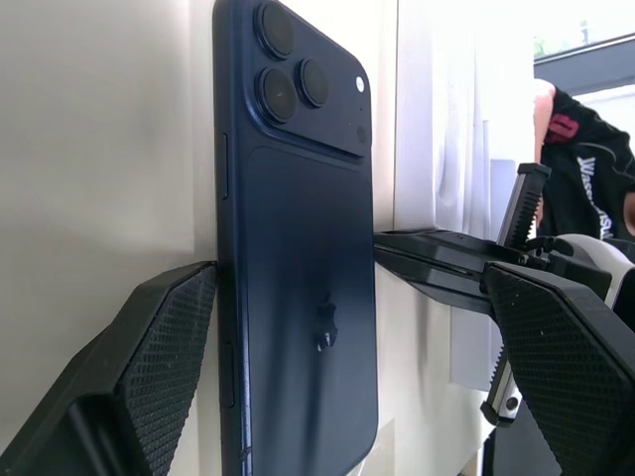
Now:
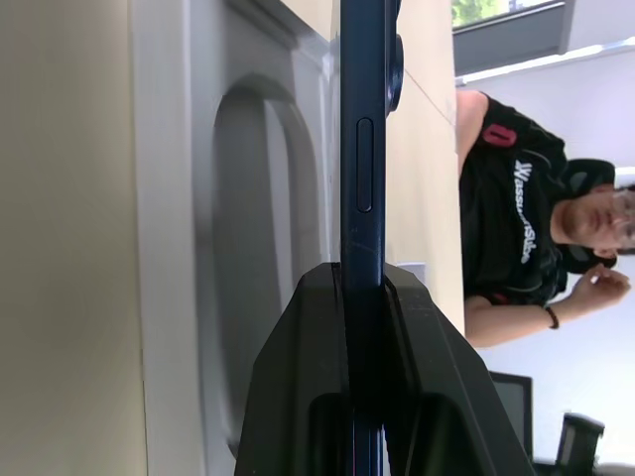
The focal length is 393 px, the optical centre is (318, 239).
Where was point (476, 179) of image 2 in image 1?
hidden
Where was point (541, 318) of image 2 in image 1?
hidden
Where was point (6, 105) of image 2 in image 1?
out of view
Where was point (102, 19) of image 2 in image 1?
out of view
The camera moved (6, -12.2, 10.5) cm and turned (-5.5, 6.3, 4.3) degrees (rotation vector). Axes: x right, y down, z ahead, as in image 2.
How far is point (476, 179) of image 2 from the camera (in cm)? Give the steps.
In image 1: hidden, so can't triangulate
Depth ≈ 90.3 cm
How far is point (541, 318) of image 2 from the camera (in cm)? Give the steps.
In image 1: hidden, so can't triangulate
Depth ≈ 89.9 cm
